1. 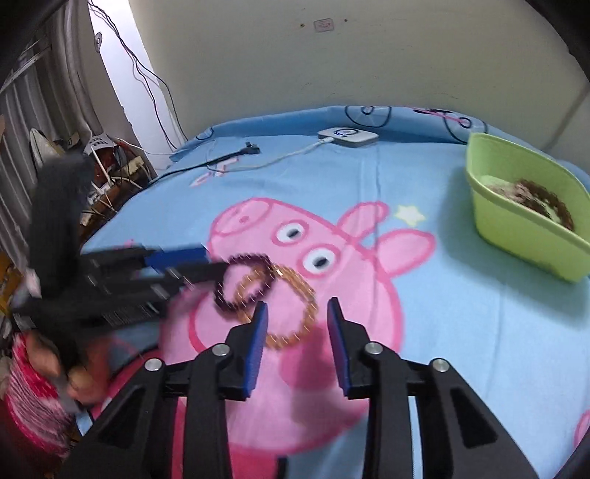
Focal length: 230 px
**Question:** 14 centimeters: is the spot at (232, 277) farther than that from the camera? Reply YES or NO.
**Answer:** YES

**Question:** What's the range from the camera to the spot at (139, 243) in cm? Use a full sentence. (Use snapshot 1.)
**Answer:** The camera sees the spot at (139, 243) at a depth of 27.1 centimeters.

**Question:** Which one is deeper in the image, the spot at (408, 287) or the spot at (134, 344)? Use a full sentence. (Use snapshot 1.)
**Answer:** Between the spot at (134, 344) and the spot at (408, 287), the one lying at greater depth is the spot at (134, 344).

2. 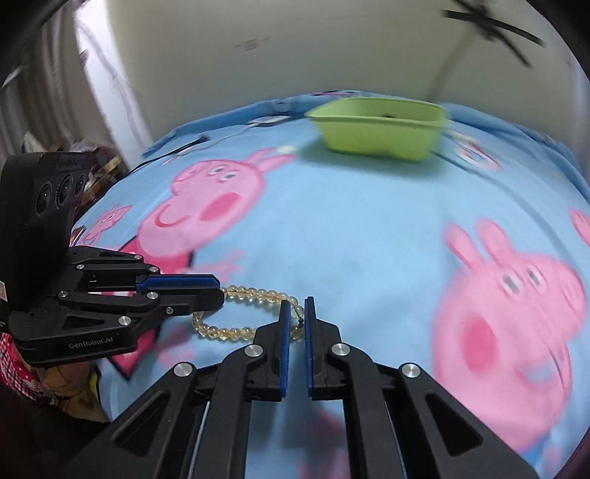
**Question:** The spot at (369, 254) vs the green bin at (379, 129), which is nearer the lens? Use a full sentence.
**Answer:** Out of the spot at (369, 254) and the green bin at (379, 129), closest to the camera is the spot at (369, 254).

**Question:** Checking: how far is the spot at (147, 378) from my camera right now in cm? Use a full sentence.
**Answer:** Along the camera's viewing axis, the spot at (147, 378) is 11.7 centimeters out.

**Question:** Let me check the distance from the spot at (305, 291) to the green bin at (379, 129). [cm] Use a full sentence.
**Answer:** The distance of the spot at (305, 291) from the green bin at (379, 129) is about 18.5 centimeters.

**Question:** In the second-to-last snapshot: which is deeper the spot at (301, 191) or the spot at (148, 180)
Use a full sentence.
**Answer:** Of the spot at (301, 191) and the spot at (148, 180), the more distant from the viewpoint is the spot at (148, 180).

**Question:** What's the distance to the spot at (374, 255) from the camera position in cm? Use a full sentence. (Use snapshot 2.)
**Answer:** In camera coordinates, the spot at (374, 255) has a depth of 14.8 centimeters.

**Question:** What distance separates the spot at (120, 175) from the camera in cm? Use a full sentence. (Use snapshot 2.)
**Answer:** The depth at the spot at (120, 175) is 62.5 centimeters.

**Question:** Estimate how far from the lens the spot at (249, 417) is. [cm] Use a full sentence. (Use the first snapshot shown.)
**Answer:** The spot at (249, 417) is at a depth of 10.4 centimeters.

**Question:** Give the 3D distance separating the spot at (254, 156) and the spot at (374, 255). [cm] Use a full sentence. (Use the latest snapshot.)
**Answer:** Measured in 3D, the distance from the spot at (254, 156) to the spot at (374, 255) is 24.8 centimeters.

